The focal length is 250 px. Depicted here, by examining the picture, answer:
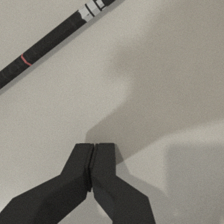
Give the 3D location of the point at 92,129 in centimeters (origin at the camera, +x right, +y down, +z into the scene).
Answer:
(-1.2, 1.1, 15.4)

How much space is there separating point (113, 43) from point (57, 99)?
4.8cm

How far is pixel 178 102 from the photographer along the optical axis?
142 mm

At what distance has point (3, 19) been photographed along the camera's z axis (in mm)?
148

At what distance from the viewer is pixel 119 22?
138mm

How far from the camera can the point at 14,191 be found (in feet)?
0.560

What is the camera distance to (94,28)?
0.141 meters

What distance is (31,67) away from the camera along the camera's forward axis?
0.497ft

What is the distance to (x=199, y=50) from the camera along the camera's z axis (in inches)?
5.29

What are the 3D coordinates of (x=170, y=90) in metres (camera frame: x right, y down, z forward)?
(0.034, -0.013, 0.141)

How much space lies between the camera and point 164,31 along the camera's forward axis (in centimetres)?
13.5

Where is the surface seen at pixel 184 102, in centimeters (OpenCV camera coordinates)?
(4.2, -0.5, 14.2)

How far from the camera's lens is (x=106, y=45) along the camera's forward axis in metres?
0.142

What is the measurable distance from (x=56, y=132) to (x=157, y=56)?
0.252 ft

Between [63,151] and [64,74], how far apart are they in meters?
0.048
